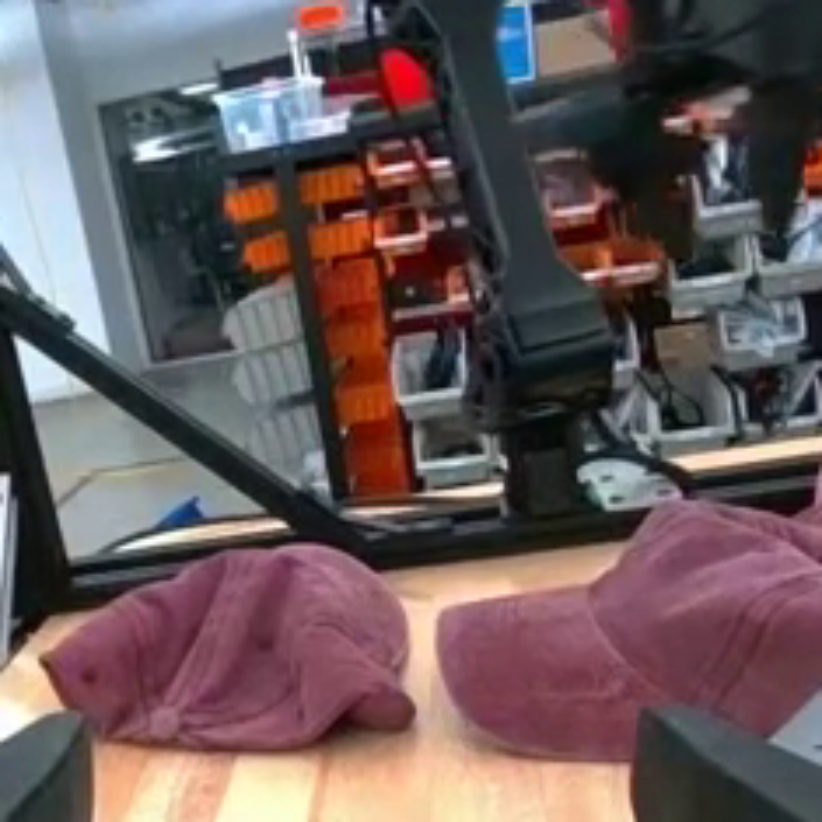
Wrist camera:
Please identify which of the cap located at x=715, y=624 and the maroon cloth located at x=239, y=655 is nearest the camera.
cap
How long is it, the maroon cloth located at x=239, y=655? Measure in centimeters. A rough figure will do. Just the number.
19
